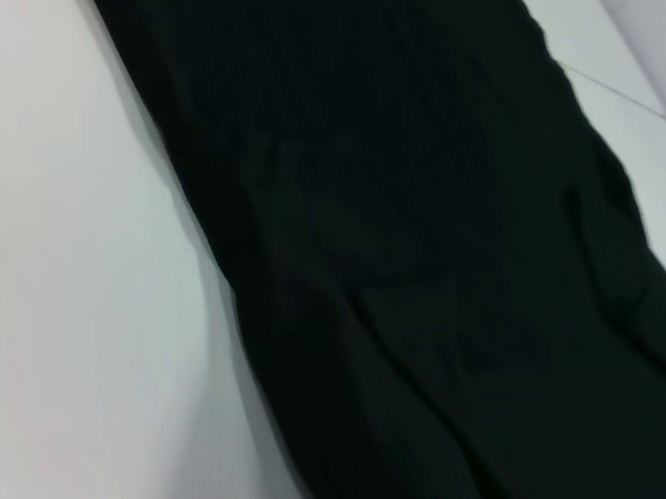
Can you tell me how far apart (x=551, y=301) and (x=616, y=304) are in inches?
3.08

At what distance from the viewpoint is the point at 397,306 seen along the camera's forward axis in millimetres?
315

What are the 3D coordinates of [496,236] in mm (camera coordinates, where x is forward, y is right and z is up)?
(416, 92, 7)

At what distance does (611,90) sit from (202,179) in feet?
2.05

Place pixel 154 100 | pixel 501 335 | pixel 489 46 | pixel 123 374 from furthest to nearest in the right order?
1. pixel 489 46
2. pixel 501 335
3. pixel 154 100
4. pixel 123 374

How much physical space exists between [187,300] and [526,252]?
0.809 feet

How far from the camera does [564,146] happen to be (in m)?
0.55

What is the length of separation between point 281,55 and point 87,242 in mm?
170

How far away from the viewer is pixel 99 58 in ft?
0.91

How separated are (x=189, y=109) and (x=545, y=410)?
21.7 cm

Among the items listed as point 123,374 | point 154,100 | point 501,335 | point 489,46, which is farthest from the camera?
point 489,46

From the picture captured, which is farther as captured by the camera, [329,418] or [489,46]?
[489,46]

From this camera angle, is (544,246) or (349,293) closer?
(349,293)

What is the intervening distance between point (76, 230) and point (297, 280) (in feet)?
0.26

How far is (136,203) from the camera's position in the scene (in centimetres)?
25.2

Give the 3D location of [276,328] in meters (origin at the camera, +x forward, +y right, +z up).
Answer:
(0.257, -0.020, -0.028)

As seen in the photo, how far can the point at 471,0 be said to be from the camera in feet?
1.90

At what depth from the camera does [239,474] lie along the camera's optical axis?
223 mm

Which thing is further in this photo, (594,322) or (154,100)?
(594,322)

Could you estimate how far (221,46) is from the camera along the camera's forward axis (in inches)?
12.96

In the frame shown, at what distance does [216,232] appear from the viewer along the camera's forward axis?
0.27 metres

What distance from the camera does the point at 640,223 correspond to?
570 millimetres

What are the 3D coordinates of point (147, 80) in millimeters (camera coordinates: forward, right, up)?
(286, -73, 66)
